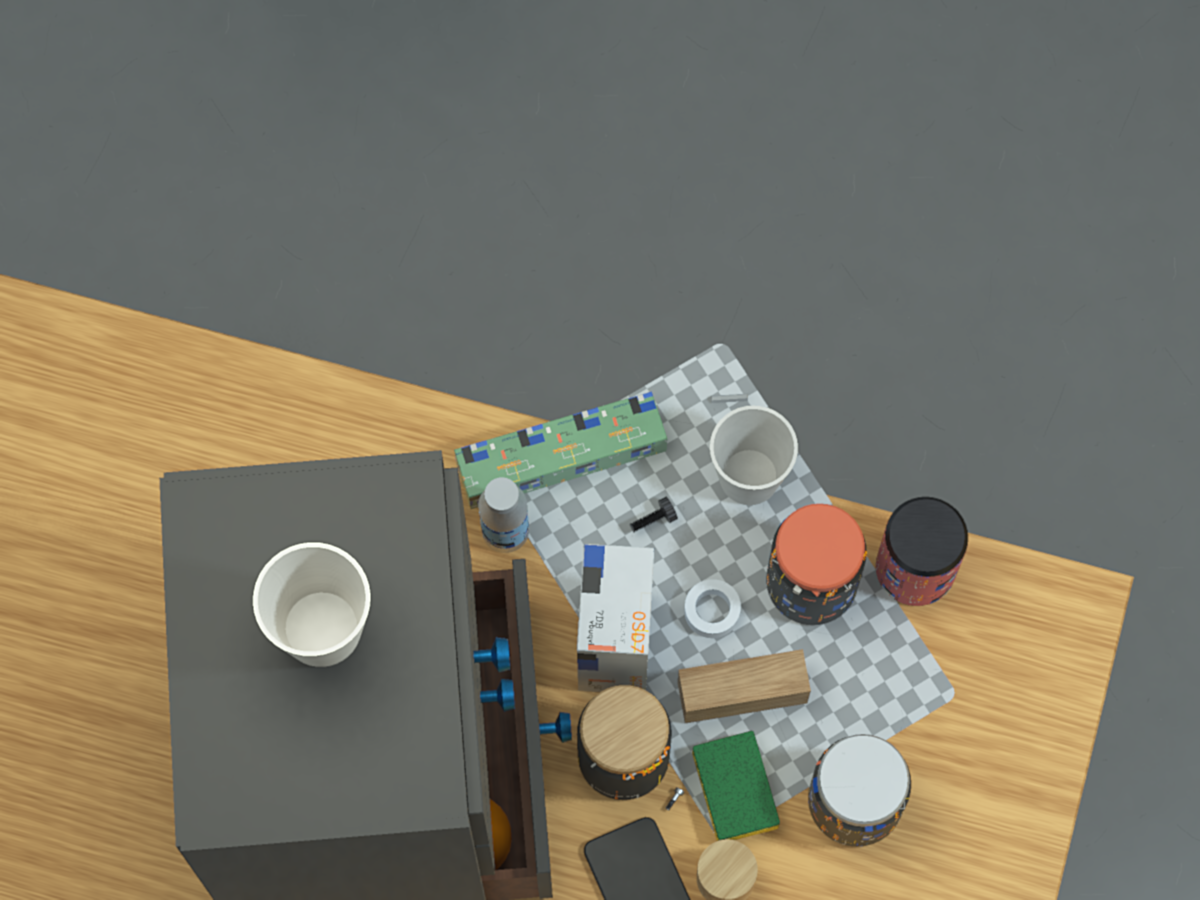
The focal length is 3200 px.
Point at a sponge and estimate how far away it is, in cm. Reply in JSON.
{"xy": [735, 786], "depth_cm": 284.4}
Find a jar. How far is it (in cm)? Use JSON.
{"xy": [816, 564], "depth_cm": 280.0}
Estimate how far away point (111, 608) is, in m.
2.919
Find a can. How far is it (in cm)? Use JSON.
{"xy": [921, 551], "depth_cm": 281.9}
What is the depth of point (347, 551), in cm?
248.6
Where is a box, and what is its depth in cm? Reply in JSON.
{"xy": [614, 617], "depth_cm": 275.5}
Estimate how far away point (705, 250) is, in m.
3.781
